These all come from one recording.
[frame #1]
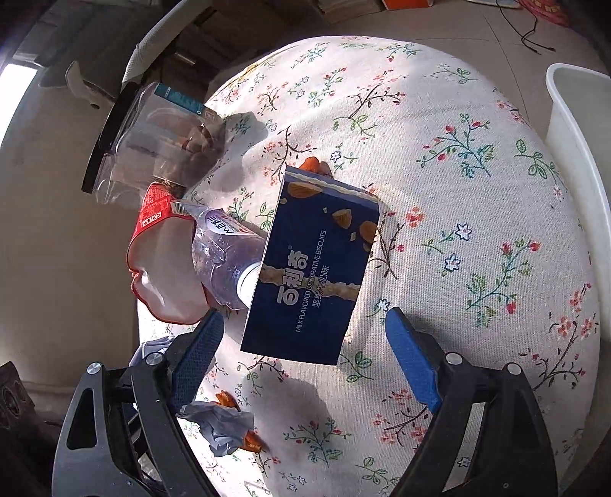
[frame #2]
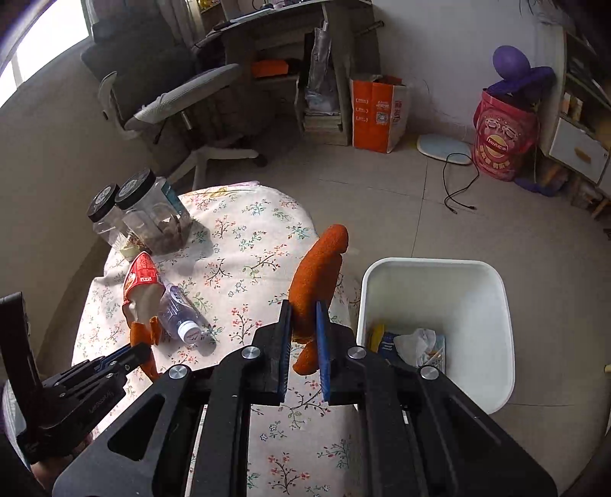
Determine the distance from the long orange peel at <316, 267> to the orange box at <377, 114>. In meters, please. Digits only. 0.946
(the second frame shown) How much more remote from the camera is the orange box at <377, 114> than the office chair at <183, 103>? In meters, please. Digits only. 0.210
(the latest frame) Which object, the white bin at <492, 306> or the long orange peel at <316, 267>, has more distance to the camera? white bin
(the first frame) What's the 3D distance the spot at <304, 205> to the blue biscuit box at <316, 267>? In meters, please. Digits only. 0.032
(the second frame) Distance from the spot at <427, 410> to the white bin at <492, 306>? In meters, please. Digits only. 0.331
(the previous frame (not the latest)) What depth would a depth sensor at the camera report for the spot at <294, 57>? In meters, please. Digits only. 0.225
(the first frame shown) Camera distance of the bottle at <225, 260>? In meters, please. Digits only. 0.143
